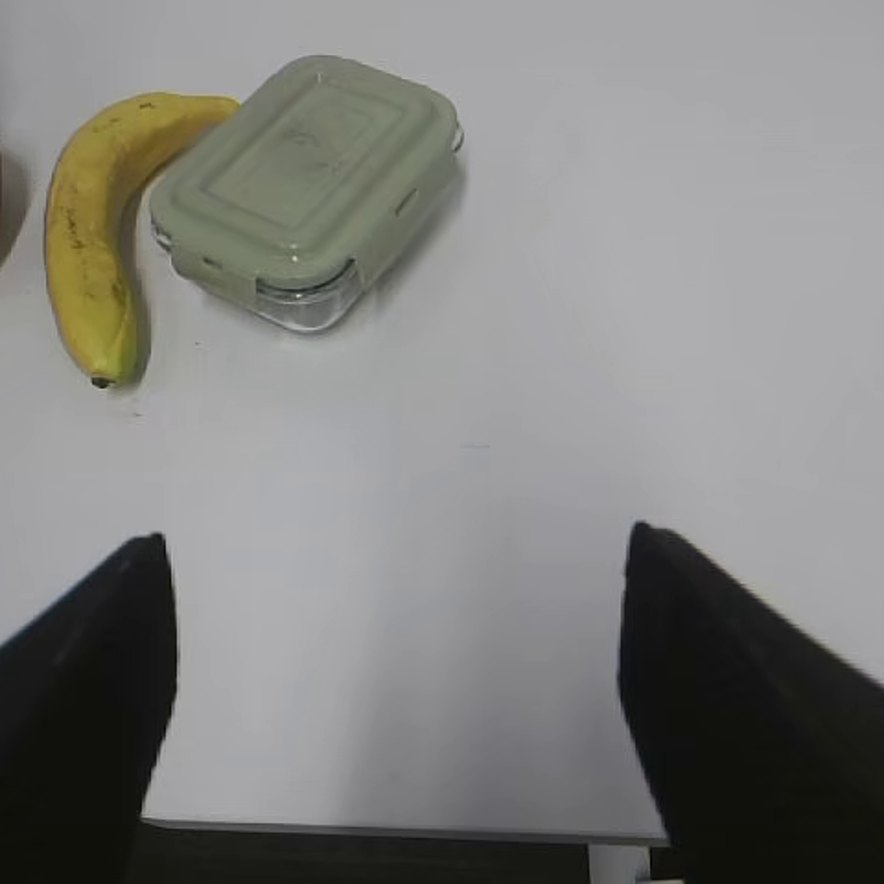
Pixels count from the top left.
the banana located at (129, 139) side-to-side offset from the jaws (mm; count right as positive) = -130
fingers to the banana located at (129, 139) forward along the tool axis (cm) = 38.5
